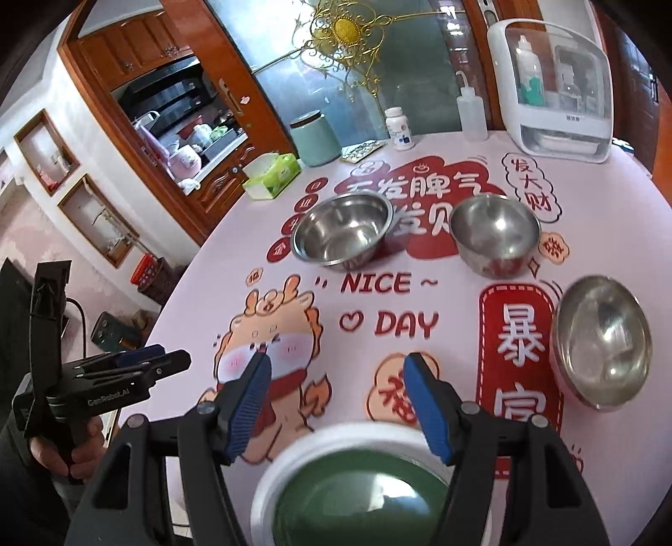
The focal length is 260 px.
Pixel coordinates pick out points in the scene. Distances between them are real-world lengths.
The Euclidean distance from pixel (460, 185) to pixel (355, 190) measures 20.7 centimeters.
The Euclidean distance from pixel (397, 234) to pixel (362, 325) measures 15.2 centimeters.
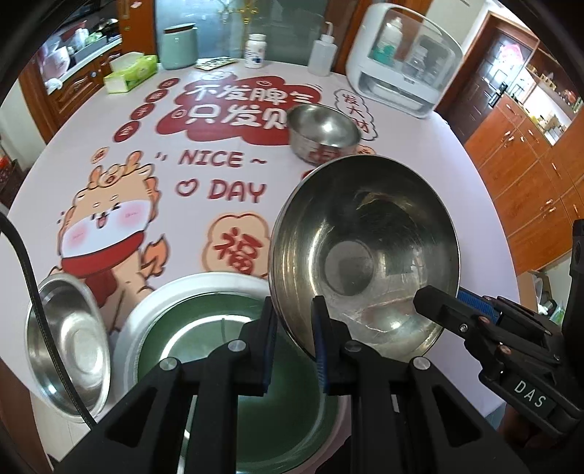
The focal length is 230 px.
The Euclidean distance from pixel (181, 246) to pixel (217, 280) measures 6.6 centimeters.
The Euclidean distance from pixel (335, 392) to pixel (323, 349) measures 1.8 centimeters.
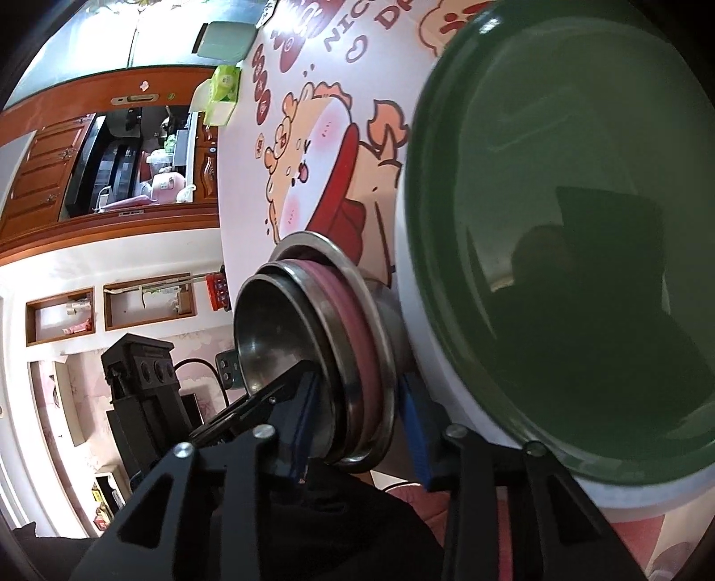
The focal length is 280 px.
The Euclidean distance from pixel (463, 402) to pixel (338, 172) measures 17.9 centimeters.
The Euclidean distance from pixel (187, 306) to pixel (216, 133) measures 113.2 centimeters.
